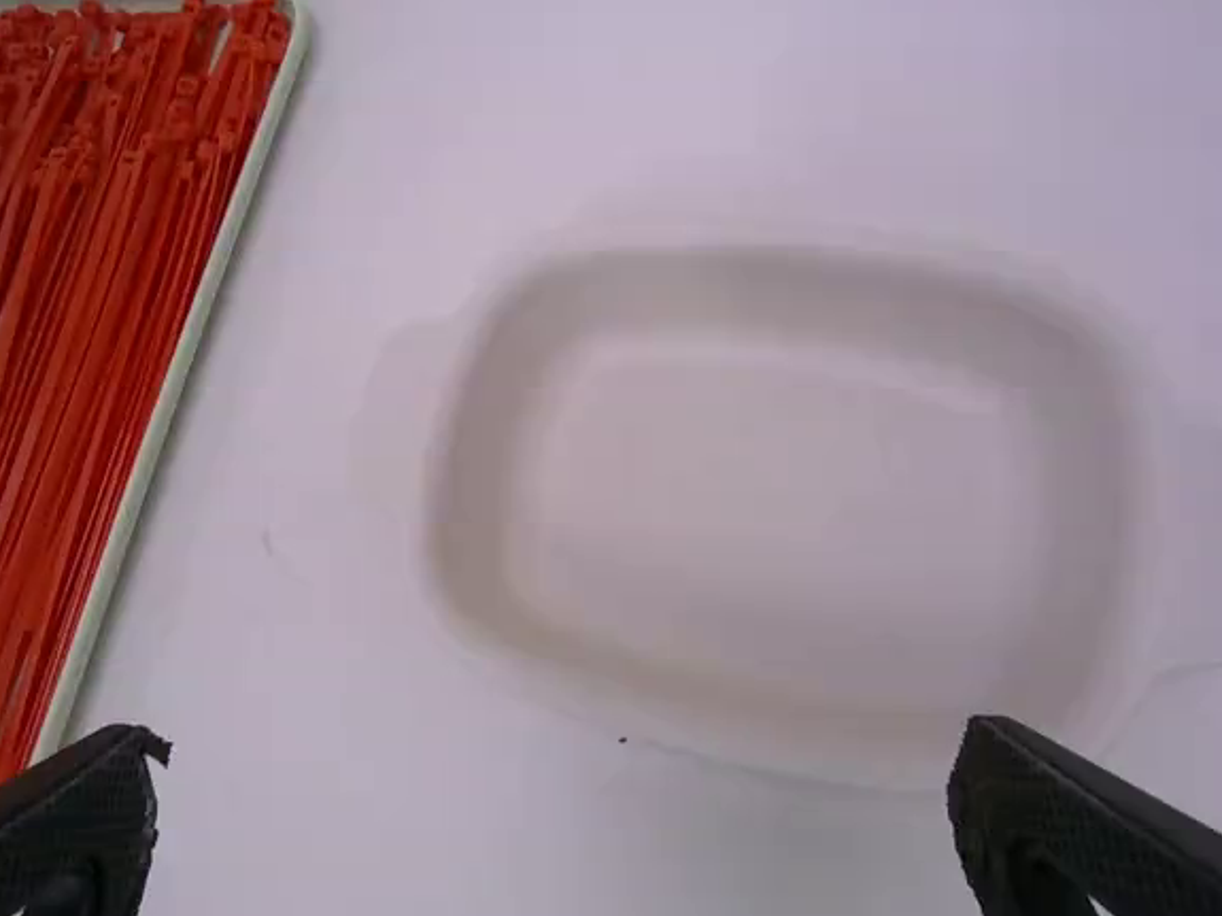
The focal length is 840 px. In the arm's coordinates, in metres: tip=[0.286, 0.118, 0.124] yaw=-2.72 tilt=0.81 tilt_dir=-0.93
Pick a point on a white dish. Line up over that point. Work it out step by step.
White dish: at (785, 496)
Going straight down, the gripper lands at: (677, 760)
Error right in the picture: about 0.033 m
Error up in the picture: about 0.077 m
Picture right, in the arm's axes = (cos(yaw), sin(yaw)) = (cos(-2.72), sin(-2.72)) = (-0.912, -0.409)
Picture up, in the arm's axes = (-sin(yaw), cos(yaw)) = (0.409, -0.912)
Move = error right * picture right + error up * picture up = 0.033 * (-0.912, -0.409) + 0.077 * (0.409, -0.912) = (0.001, -0.084) m
New position = tip + move = (0.286, 0.118) + (0.001, -0.084) = (0.287, 0.034) m
Length of the move = sqrt(0.001^2 + (-0.084)^2) = 0.084 m
Already lined up (within 0.02 m)? 0.084 >= 0.02, so no
